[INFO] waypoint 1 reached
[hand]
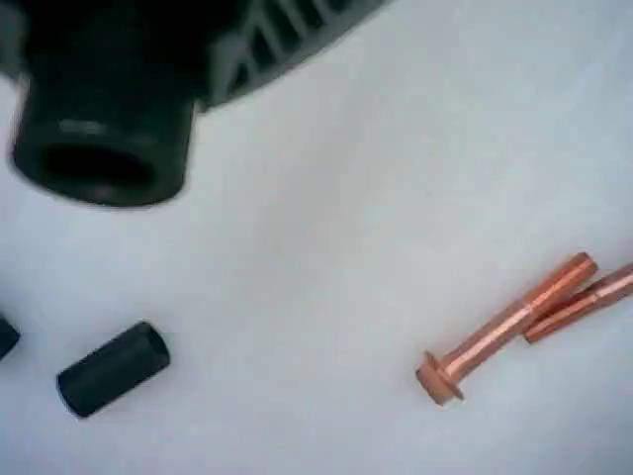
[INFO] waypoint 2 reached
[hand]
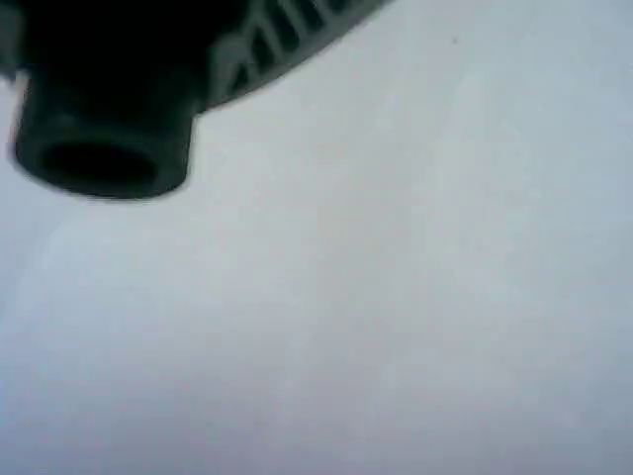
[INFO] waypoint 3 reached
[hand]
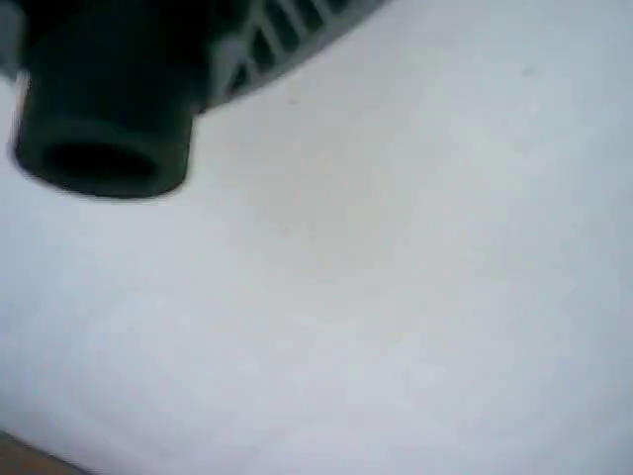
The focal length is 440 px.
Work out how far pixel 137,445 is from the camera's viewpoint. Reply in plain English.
201 millimetres, roughly.
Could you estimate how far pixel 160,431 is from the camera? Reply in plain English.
I'd say 203 millimetres.
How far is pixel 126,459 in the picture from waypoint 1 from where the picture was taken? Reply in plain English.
Its depth is about 280 millimetres.
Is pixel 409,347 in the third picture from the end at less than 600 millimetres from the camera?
yes
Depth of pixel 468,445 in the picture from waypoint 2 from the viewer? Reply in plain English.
Estimated at 228 millimetres.
